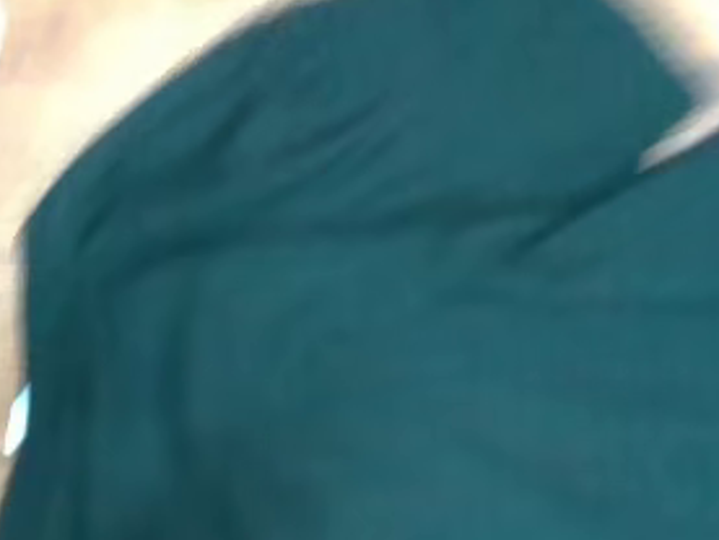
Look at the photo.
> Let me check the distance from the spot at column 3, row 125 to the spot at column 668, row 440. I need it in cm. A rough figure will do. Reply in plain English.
Going straight from the spot at column 3, row 125 to the spot at column 668, row 440 covers 35 cm.
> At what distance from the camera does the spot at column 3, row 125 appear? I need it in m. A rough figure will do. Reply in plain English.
From the viewpoint of this photo, the spot at column 3, row 125 is 0.39 m away.
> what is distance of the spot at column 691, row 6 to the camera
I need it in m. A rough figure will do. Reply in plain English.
The camera sees the spot at column 691, row 6 at a depth of 0.46 m.
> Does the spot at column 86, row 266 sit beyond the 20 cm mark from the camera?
Yes
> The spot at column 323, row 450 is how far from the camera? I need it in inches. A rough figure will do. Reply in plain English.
Along the camera's viewing axis, the spot at column 323, row 450 is 15 in out.
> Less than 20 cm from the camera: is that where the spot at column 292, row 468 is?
No
